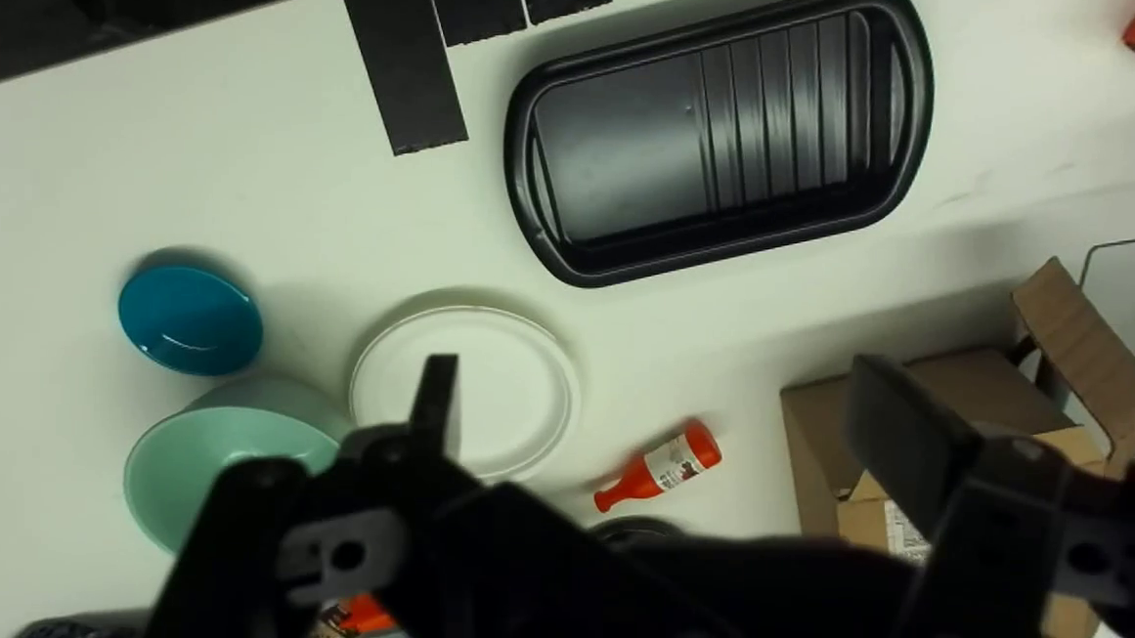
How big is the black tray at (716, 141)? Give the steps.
Physical size ≈ 25.6 cm
Edge pixels: (509, 192), (932, 86)
Size in pixels = √((932 − 509)² + (192 − 86)²) = 436 px
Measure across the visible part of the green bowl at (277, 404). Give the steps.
Physical size ≈ 15.0 cm
Edge pixels: (128, 507), (325, 398)
Size in pixels = √((325 − 128)² + (507 − 398)²) = 225 px
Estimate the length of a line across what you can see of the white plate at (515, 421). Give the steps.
Physical size ≈ 16.9 cm
Edge pixels: (372, 341), (572, 429)
Size in pixels = √((572 − 372)² + (429 − 341)²) = 219 px
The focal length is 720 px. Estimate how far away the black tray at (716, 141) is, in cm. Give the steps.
Depth = focal length × physical size ÷ size in pixels = 720 × 25.6 ÷ 436 = 42.3 cm
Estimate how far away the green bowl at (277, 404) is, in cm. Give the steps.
Depth = focal length × physical size ÷ size in pixels = 720 × 15.0 ÷ 225 = 48.0 cm
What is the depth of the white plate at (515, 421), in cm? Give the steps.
Depth = focal length × physical size ÷ size in pixels = 720 × 16.9 ÷ 219 = 55.6 cm
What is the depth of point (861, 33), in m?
0.423
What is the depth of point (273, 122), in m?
0.449
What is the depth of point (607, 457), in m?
0.593
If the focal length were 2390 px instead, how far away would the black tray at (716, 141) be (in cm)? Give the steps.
Depth = focal length × physical size ÷ size in pixels = 2390 × 25.6 ÷ 436 = 140.3 cm
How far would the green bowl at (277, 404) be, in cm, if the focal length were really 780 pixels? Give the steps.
Depth = focal length × physical size ÷ size in pixels = 780 × 15.0 ÷ 225 = 52.0 cm
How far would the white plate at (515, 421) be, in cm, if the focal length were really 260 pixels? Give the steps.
Depth = focal length × physical size ÷ size in pixels = 260 × 16.9 ÷ 219 = 20.1 cm
